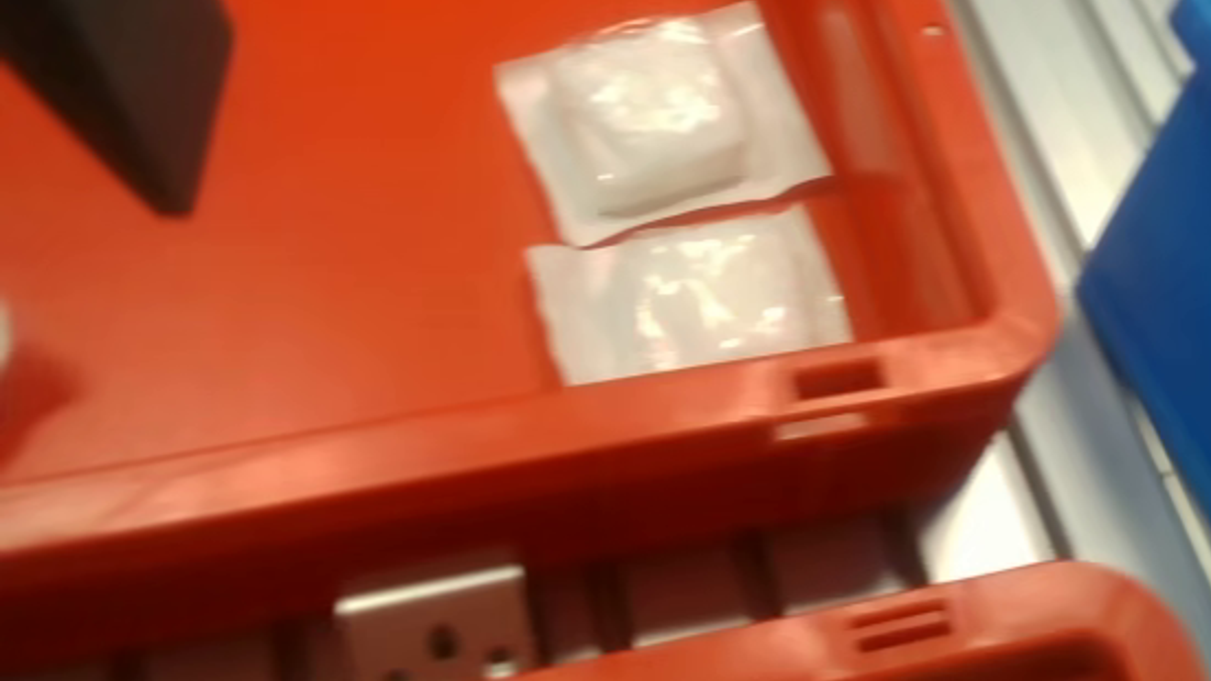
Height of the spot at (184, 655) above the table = 0 cm
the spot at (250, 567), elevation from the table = 5 cm
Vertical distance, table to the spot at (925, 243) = 5 cm
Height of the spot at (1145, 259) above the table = 4 cm
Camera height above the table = 35 cm
